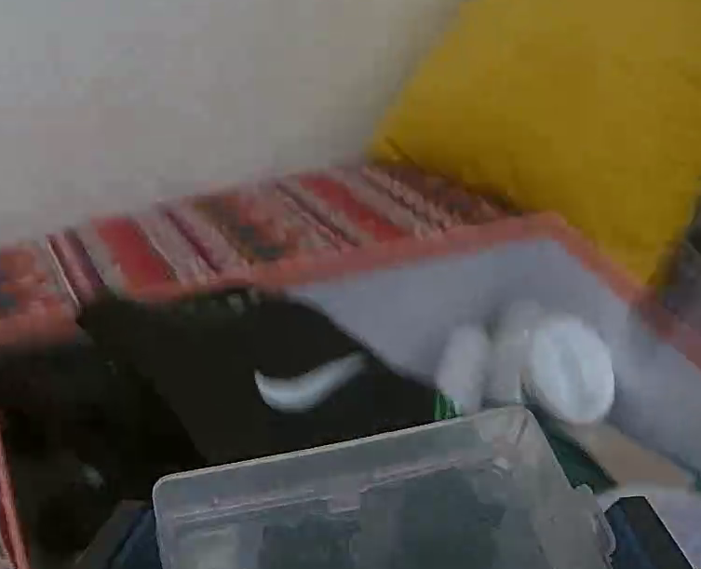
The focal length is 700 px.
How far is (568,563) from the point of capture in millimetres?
86

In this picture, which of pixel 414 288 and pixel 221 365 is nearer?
pixel 221 365

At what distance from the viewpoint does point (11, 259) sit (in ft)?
1.753

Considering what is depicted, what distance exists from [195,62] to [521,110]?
1.095ft

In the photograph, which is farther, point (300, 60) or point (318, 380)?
point (300, 60)

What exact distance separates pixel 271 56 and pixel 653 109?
1.266ft

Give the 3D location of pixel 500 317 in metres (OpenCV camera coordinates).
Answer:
(0.088, 0.019, 0.400)

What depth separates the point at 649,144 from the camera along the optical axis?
2.052 ft

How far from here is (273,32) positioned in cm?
66.3

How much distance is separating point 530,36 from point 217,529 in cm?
72.1

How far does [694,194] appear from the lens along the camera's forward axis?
2.044 feet

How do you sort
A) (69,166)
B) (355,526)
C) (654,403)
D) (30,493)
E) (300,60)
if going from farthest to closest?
(300,60)
(69,166)
(654,403)
(30,493)
(355,526)

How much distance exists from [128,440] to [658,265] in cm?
56.4

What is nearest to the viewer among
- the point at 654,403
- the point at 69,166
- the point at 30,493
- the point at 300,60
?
the point at 30,493

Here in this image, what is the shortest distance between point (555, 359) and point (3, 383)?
0.901 ft

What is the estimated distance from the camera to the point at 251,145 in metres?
0.715

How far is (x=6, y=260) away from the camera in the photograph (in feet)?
1.741

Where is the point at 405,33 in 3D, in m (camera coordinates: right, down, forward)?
(0.060, -0.287, 0.758)

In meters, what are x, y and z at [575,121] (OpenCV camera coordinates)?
(0.226, -0.166, 0.662)

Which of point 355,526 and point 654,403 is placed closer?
point 355,526

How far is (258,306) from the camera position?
0.895 ft

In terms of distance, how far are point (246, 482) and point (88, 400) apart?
0.477 ft

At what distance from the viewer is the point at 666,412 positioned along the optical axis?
0.353m
